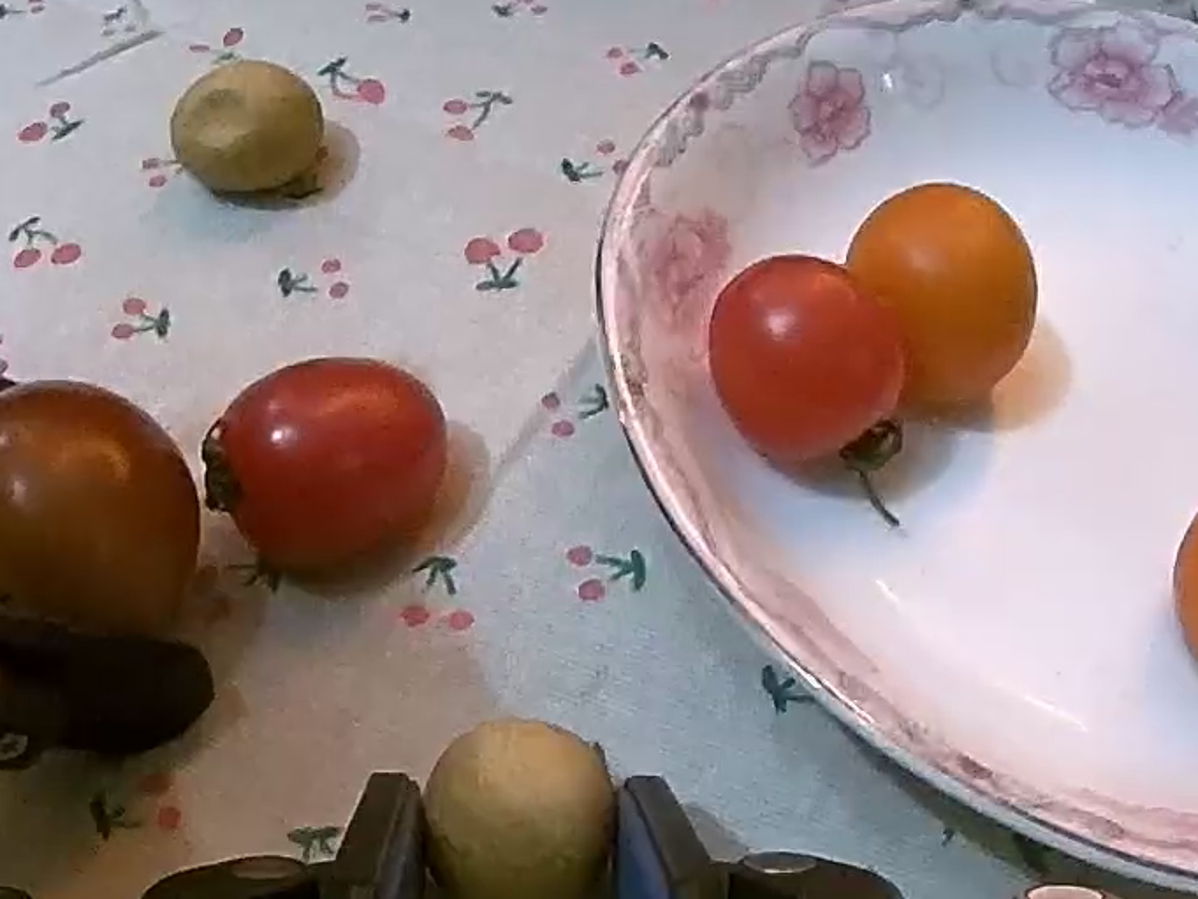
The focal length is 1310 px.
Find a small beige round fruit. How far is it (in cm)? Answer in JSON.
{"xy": [519, 822], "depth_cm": 13.0}
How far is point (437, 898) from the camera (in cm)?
16.1
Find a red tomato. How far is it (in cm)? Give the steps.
Location: (804, 356)
Endpoints: (742, 270), (860, 439)
Span in pixels = √((860 − 742)² + (439 − 270)²) = 206 px
Actual span ≈ 2.9 cm
Depth = focal length × actual span / span in pixels = 1310 × 2.9 / 206 = 18.4 cm
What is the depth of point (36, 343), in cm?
22.3
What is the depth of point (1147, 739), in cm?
16.4
